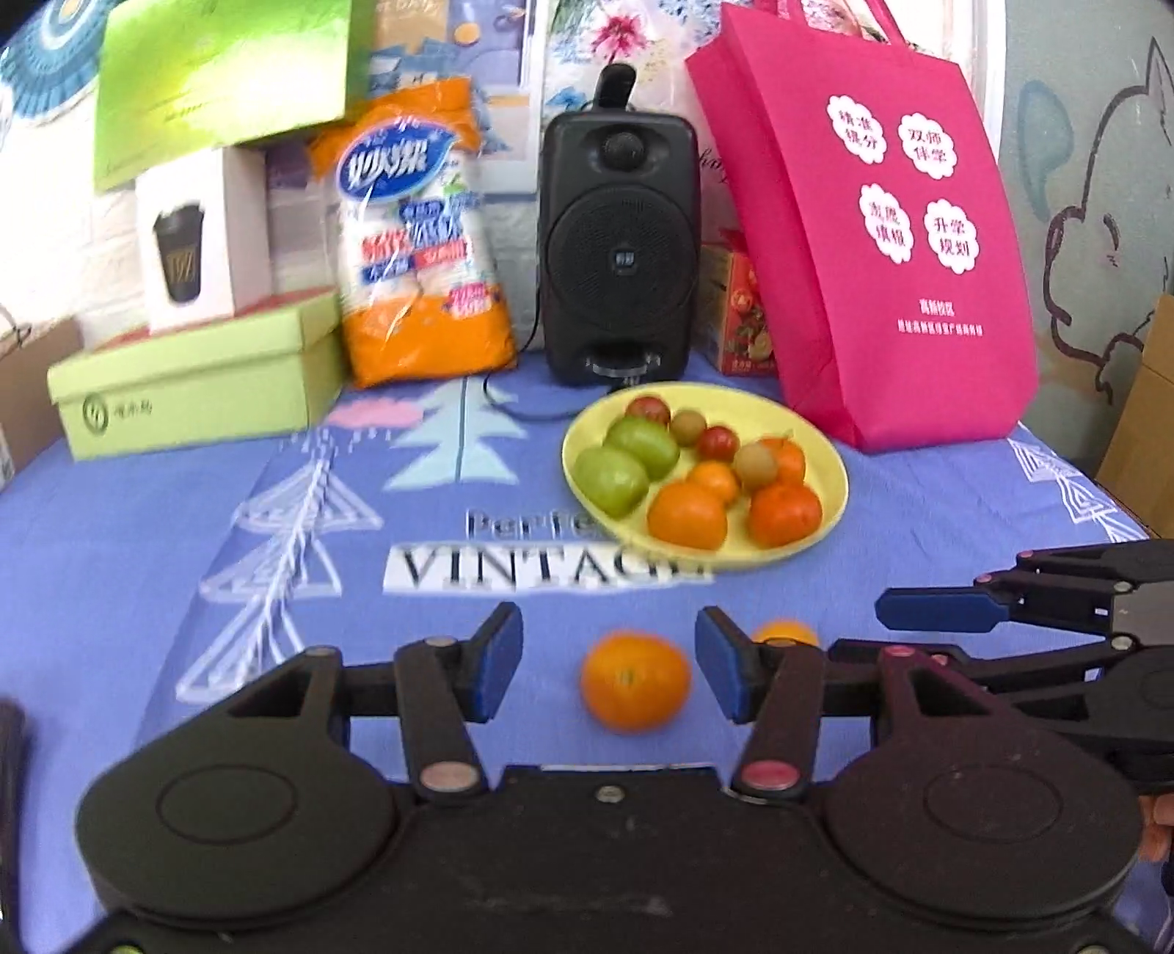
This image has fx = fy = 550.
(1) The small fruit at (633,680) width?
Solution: about 0.042 m
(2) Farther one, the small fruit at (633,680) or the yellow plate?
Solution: the yellow plate
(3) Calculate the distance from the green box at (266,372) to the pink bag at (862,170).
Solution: about 0.505 m
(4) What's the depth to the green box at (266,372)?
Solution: about 0.343 m
